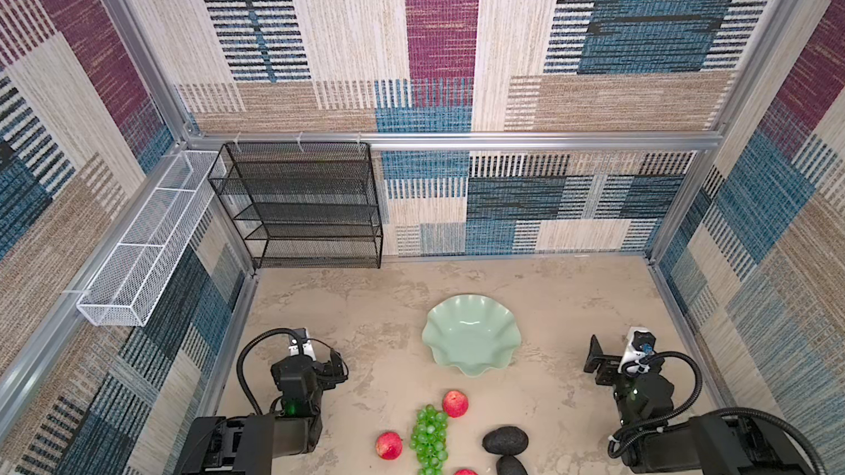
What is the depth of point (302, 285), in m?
1.184
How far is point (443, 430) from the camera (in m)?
0.879
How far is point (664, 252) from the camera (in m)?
1.235
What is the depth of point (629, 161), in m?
1.047
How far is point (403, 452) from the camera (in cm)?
87.5
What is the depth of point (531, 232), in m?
1.221
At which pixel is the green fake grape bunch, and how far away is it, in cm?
(429, 438), 85.1 cm
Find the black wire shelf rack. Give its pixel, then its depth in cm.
(294, 205), 112.9 cm
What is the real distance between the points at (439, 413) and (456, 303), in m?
0.292
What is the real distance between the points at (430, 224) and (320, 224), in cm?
30.7
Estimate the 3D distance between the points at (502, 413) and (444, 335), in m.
0.239
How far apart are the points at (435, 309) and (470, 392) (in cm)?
22.2
